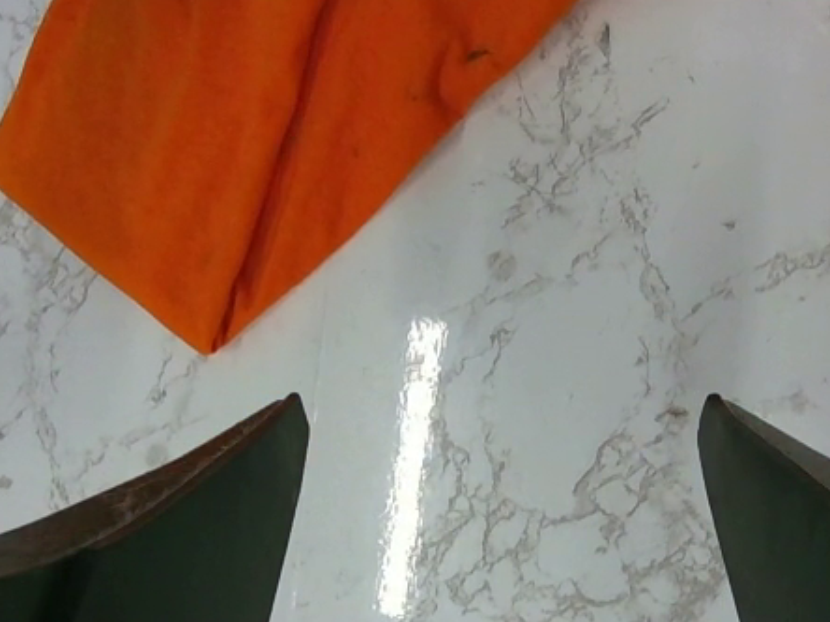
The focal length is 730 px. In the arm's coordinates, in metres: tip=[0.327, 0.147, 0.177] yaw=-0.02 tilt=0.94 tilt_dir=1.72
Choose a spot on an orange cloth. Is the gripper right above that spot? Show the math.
Orange cloth: at (257, 49)
Where the gripper would land: (590, 388)
Offset right in the image ≈ -0.145 m
Offset up in the image ≈ 0.151 m
Image right, in the arm's axes = (cos(yaw), sin(yaw)) = (cos(-0.02), sin(-0.02)) = (1.000, -0.020)
Image up, in the arm's axes = (-sin(yaw), cos(yaw)) = (0.020, 1.000)
Move = offset right · image right + offset up · image up = -0.145 · (1.000, -0.020) + 0.151 · (0.020, 1.000) = (-0.142, 0.154) m
New position = tip + move = (0.327, 0.147) + (-0.142, 0.154) = (0.185, 0.301) m
Length of the move = √((-0.142)² + 0.154²) = 0.209 m
Lined up (within 0.02 m)? 0.209 ≥ 0.02, so no
